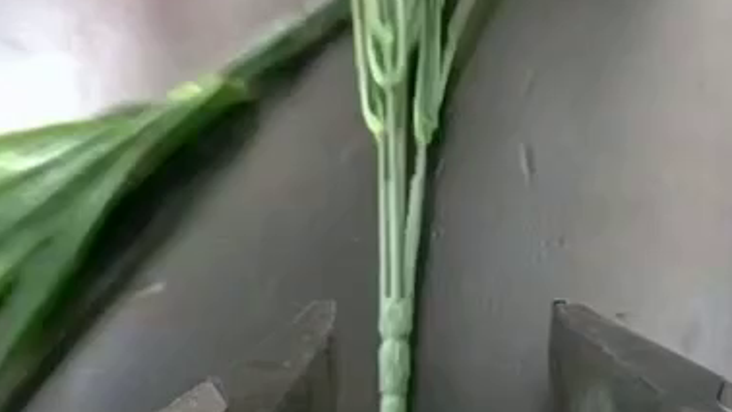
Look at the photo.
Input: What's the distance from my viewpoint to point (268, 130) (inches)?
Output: Estimated at 6.8 in.
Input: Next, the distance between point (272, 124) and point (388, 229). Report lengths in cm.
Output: It's about 4.9 cm.
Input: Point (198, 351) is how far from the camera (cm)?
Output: Somewhere near 15.3 cm.
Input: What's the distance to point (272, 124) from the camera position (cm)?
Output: About 17.2 cm.
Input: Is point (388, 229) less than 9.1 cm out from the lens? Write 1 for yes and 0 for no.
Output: 0
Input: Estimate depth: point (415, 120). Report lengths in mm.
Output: 155 mm, roughly.
